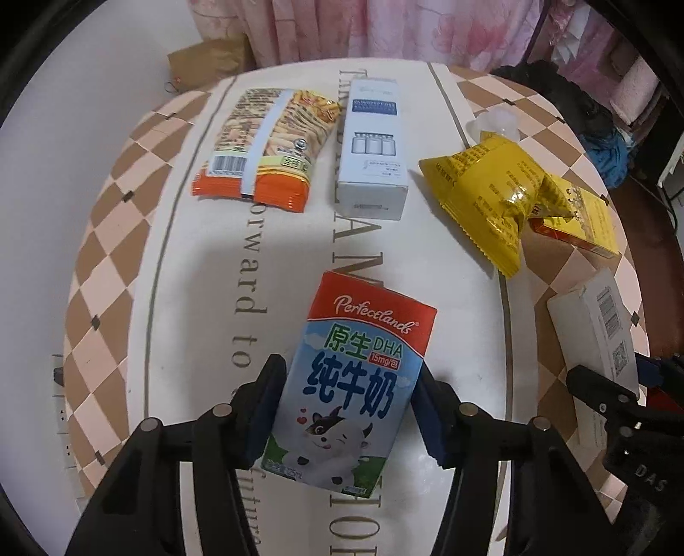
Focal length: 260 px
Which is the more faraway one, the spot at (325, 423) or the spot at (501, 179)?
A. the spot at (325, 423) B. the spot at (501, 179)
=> B.
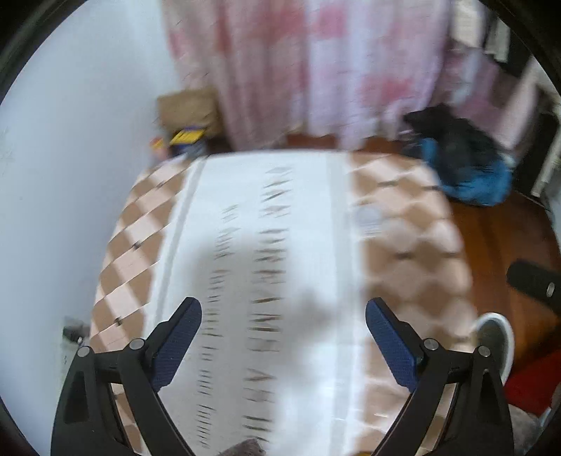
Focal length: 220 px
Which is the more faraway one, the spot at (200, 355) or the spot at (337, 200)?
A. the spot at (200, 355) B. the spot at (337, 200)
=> B.
